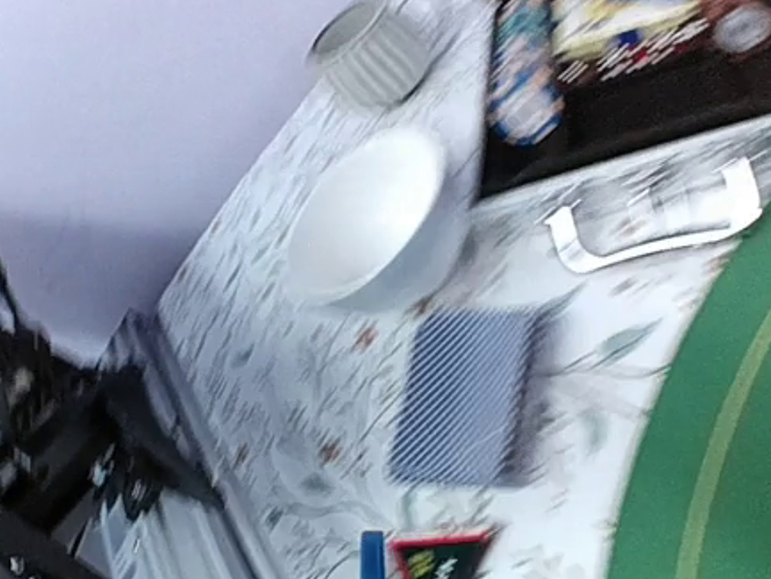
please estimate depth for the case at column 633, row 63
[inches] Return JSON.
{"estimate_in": 11.9}

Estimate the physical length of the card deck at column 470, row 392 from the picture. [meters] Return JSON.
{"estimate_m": 0.085}

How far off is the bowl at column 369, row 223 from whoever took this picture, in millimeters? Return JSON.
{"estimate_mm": 384}

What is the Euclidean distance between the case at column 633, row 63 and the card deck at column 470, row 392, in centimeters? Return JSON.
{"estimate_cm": 21.7}

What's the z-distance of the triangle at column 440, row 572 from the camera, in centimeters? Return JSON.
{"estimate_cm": 26.4}

